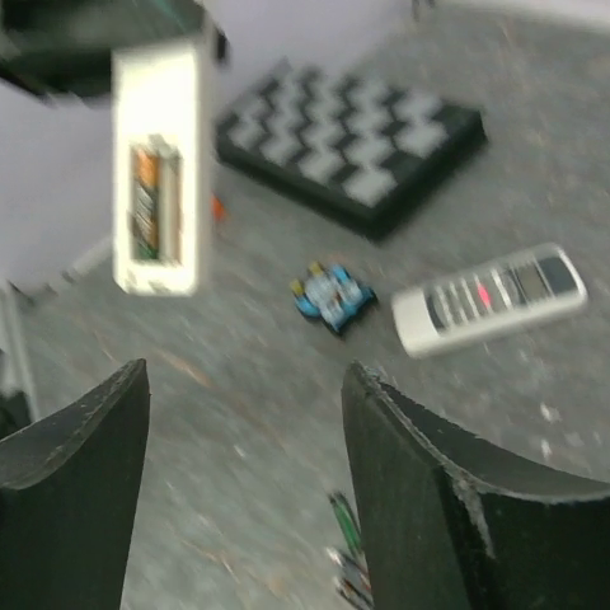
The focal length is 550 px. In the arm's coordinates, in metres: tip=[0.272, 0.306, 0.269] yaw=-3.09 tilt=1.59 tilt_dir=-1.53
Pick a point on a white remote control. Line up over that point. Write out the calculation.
White remote control: at (481, 304)
Going straight down, the gripper lands at: (420, 588)
Gap right in the picture: about 0.086 m
Gap up in the picture: about 0.183 m
Picture right, in the arm's axes = (cos(yaw), sin(yaw)) = (cos(-3.09), sin(-3.09)) = (-0.999, -0.052)
Picture up, in the arm's axes = (-sin(yaw), cos(yaw)) = (0.052, -0.999)
Move = gap right * picture right + gap up * picture up = 0.086 * (-0.999, -0.052) + 0.183 * (0.052, -0.999) = (-0.076, -0.187) m
Target = tip + move = (0.272, 0.306) + (-0.076, -0.187) = (0.196, 0.119) m
Distance to move = sqrt((-0.076)^2 + (-0.187)^2) = 0.202 m
Lined up before the move (within 0.02 m)? 0.202 >= 0.02, so no
